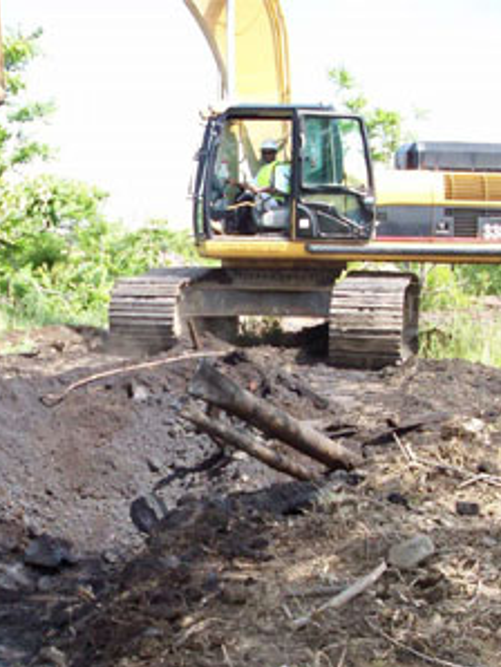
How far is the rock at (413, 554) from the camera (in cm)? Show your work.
Endpoints: (386, 563), (434, 541)
Actual size ≈ 20.0 cm
Size in the image = √((434 − 386)² + (563 − 541)²) = 53 px
Focal length ≈ 1010 px
Distance from the camera = focal length × actual size / size in the image = 1010 × 20.0 / 53 = 381.1 cm
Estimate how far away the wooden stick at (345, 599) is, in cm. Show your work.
Endpoints: (293, 628), (388, 566)
Actual size ≈ 40.5 cm
Size in the image = √((388 − 293)² + (628 − 566)²) = 113 px
Distance from the camera = focal length × actual size / size in the image = 1010 × 40.5 / 113 = 362.0 cm
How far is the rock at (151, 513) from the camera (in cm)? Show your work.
Endpoints: (133, 524), (163, 499)
Actual size ≈ 22.3 cm
Size in the image = √((163 − 133)² + (524 − 499)²) = 39 px
Distance from the camera = focal length × actual size / size in the image = 1010 × 22.3 / 39 = 577.5 cm
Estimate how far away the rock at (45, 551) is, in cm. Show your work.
Endpoints: (23, 554), (73, 554)
Actual size ≈ 25.7 cm
Size in the image = 73 − 23 = 50 px
Distance from the camera = focal length × actual size / size in the image = 1010 × 25.7 / 50 = 519.1 cm
